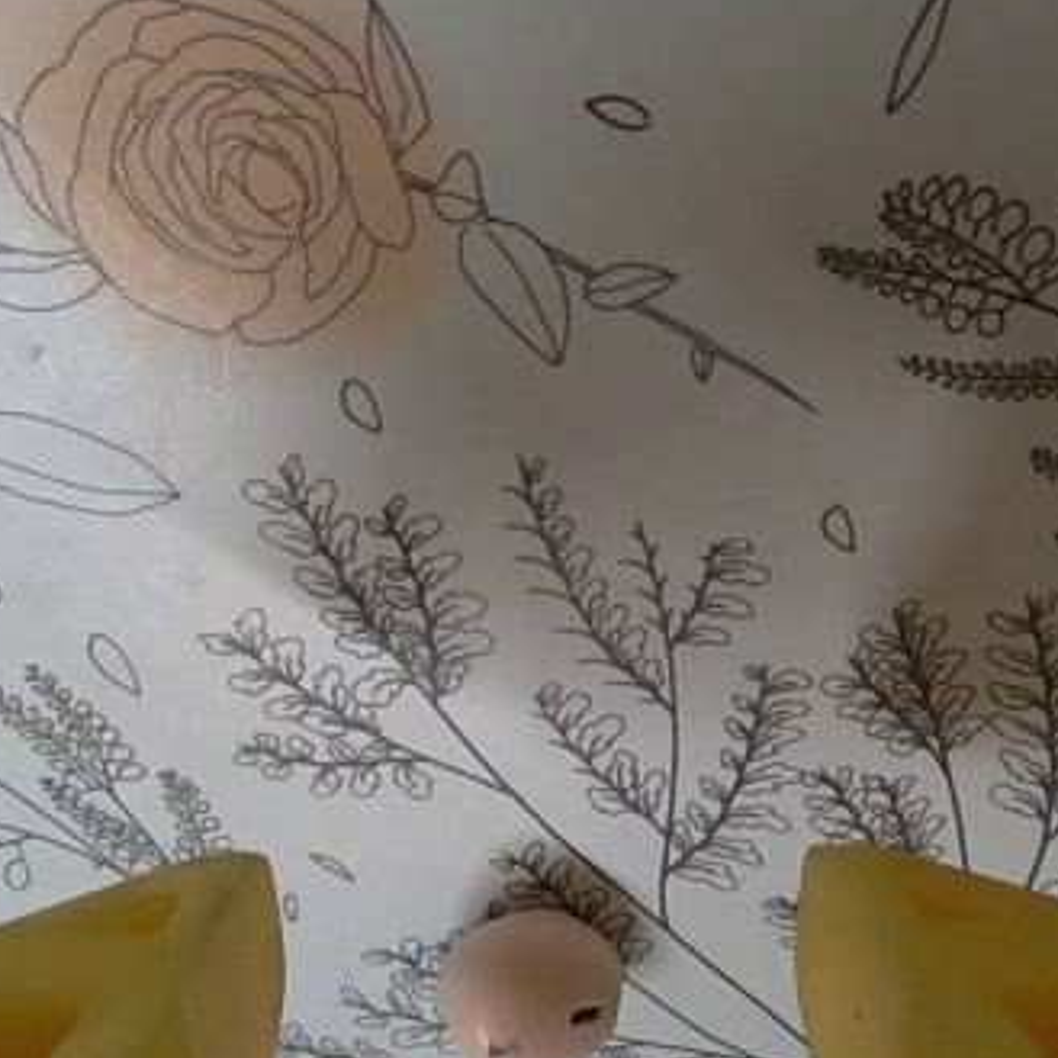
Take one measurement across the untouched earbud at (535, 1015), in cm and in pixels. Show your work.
Actual size: about 1.7 cm
Endpoints: (462, 1050), (622, 975)
Apparent size = sqrt((622 - 462)^2 + (1050 - 975)^2) = 177 px
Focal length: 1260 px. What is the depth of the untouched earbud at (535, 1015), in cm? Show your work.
Distance = focal length * actual size / apparent size = 1260 * 1.7 / 177 = 12.1 cm
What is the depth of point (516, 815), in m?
0.115
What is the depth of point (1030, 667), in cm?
10.0
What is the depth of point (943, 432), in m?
0.091
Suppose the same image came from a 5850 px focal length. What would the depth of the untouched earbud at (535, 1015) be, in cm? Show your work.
Distance = focal length * actual size / apparent size = 5850 * 1.7 / 177 = 56.2 cm
